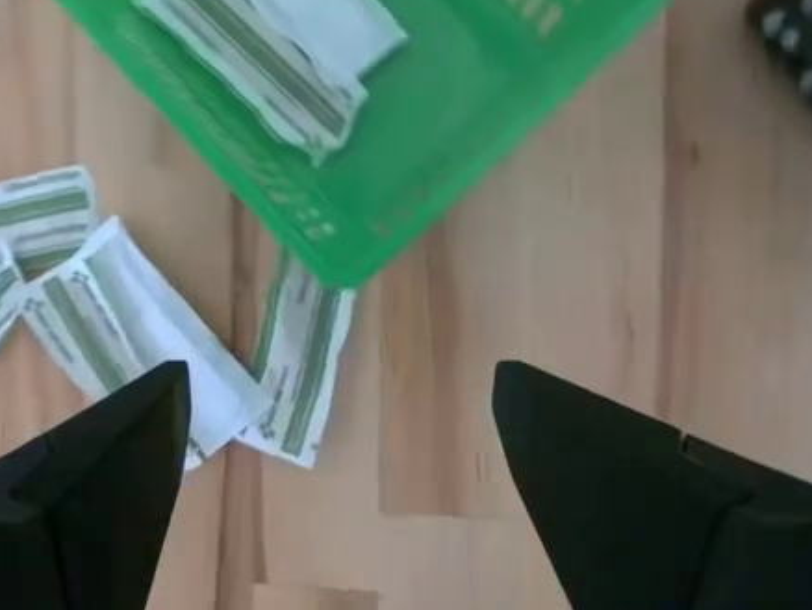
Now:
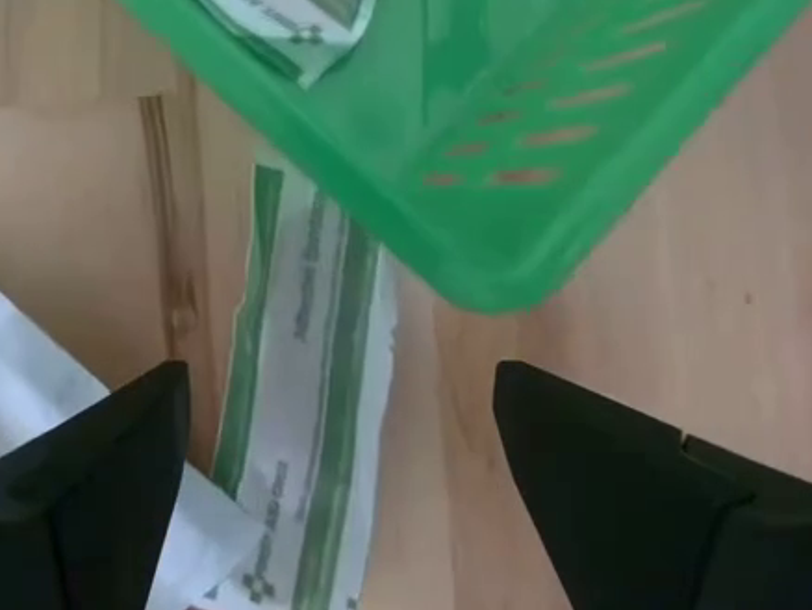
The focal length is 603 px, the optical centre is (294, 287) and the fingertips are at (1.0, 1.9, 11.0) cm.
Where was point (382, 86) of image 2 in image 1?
[362, 168]
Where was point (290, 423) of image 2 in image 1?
[291, 346]
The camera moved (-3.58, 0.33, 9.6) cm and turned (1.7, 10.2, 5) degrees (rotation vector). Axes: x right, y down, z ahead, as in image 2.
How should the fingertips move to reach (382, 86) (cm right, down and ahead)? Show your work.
In image 1: (362, 168)
Lens distortion: small
With the camera's turn undone = (362, 168) rotated by (-1.7, -10.2, -5) degrees = (245, 186)
Parallax in x = 245 - 382 = -137 px
Pixels from centre = 245 - 294 = -49 px
Depth = (focal length * move right - pixels from centre * move ahead) / parallax = (603 * (-3.58) - (-49) * 9.6) / (-137) = (-2158.74 - (-470.4)) / (-137) = -1688.34 / (-137) = 12.3 cm
Right of the camera = (x - centre x) * depth / focal length = (382 - 294) * 12.3 / 603 = 1.8 cm
Down from the camera = (y - centre y) * depth / focal length = (86 - 287) * 12.3 / 603 = -4.1 cm
From the fingertips = (right, down, depth) - fingertips = (1.8, -4.1, 12.3) - (1.0, 1.9, 11.0) = (0.8, -6.0, 1.3) cm
Between the fingers? no
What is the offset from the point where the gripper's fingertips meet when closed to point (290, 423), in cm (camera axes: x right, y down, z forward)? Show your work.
In image 1: (291, 346)
Lens distortion: small
With the camera's turn undone = (291, 346) rotated by (-1.7, -10.2, -5) degrees = (188, 370)
Parallax in x = 188 - 290 = -102 px
Pixels from centre = 188 - 294 = -106 px
Depth = (focal length * move right - pixels from centre * move ahead) / parallax = (603 * (-3.58) - (-106) * 9.6) / (-102) = (-2158.74 - (-1017.6)) / (-102) = -1141.14 / (-102) = 11.2 cm
Right of the camera = (x - centre x) * depth / focal length = (290 - 294) * 11.2 / 603 = -0.1 cm
Down from the camera = (y - centre y) * depth / focal length = (423 - 287) * 11.2 / 603 = 2.5 cm
From the fingertips = (right, down, depth) - fingertips = (-0.1, 2.5, 11.2) - (1.0, 1.9, 11.0) = (-1.1, 0.6, 0.2) cm
Between the fingers? yes
